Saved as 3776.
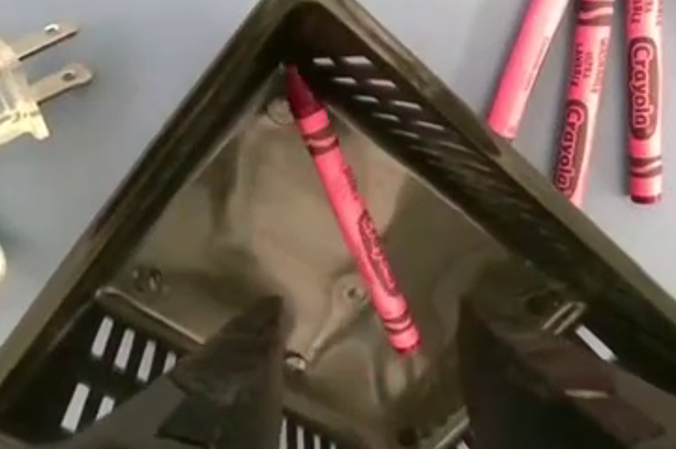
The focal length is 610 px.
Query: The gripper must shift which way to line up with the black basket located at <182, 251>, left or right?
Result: Left
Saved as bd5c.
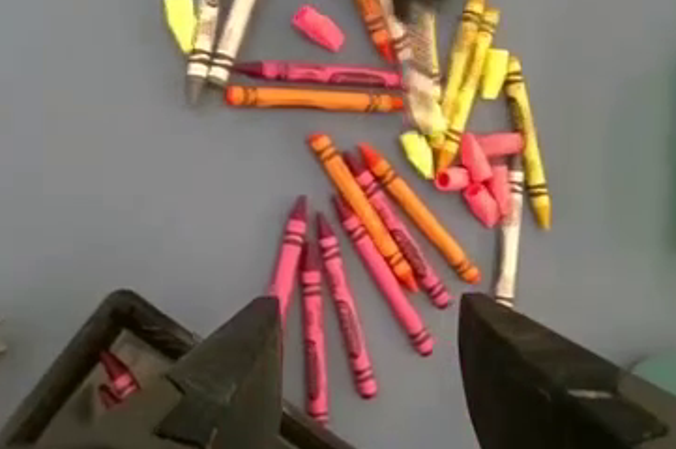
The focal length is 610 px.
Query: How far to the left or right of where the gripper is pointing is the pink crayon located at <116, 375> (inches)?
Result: 3.6 inches to the left
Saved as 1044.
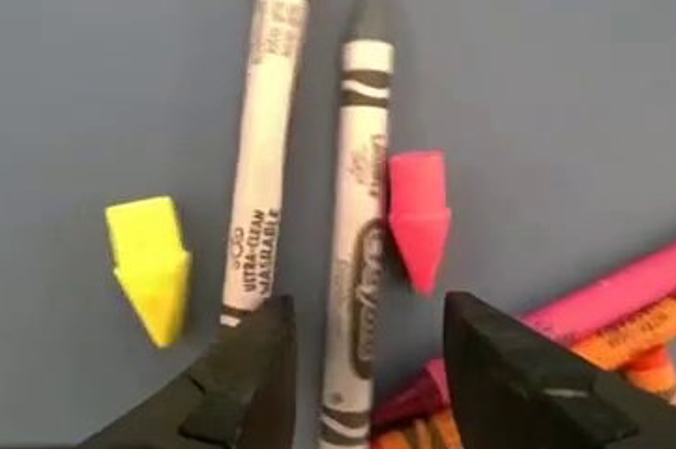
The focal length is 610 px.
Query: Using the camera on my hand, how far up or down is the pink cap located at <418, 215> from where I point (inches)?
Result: 0.8 inches up
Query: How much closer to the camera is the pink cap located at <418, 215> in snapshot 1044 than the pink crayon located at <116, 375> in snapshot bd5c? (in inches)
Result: 5.7 inches
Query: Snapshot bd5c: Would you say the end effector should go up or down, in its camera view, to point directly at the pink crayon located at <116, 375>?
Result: Down
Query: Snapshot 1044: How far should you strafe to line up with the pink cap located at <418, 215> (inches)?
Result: 0.3 inches to the right
